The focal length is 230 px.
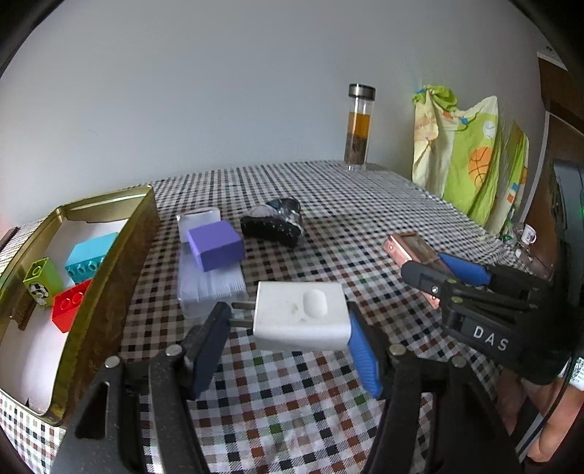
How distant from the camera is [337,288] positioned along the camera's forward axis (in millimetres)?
116

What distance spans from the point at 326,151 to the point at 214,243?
46.0 centimetres

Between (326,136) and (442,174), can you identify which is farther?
(442,174)

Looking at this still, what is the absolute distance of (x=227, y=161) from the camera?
0.46 m

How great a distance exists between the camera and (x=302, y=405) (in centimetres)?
10.9

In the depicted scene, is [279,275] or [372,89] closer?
[279,275]

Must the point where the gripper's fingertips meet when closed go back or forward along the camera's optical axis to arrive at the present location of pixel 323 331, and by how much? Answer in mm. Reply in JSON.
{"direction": "back", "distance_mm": 33}

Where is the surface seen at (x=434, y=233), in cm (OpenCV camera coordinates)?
(22.1, -2.2, 27.7)

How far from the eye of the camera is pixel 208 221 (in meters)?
0.19

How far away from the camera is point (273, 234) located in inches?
9.03

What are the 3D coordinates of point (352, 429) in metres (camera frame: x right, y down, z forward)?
(0.039, 0.106, 0.094)

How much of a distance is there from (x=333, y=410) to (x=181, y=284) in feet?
0.44

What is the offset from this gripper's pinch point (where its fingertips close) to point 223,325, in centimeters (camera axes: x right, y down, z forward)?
(-3.0, 0.3, -2.9)

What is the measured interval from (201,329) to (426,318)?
0.18 meters

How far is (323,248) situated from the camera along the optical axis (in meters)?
0.24

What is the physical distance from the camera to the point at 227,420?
97 mm

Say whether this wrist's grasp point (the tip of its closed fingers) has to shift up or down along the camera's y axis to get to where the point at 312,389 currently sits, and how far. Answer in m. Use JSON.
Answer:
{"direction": "down", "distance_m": 0.052}

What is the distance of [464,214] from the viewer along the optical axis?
35.2 centimetres

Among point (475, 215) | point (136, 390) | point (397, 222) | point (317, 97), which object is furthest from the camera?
point (475, 215)

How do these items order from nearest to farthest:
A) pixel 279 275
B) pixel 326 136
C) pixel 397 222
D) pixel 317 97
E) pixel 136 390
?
pixel 136 390 → pixel 279 275 → pixel 397 222 → pixel 317 97 → pixel 326 136

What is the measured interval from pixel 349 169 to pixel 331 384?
48.3 cm

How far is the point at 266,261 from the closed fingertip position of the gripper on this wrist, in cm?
8.8

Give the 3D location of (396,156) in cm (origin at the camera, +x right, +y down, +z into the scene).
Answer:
(34.5, -28.6, 59.4)

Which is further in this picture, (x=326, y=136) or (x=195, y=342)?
(x=326, y=136)

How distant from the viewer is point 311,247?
0.775ft

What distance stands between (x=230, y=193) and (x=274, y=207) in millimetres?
136

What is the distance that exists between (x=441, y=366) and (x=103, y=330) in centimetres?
19.2
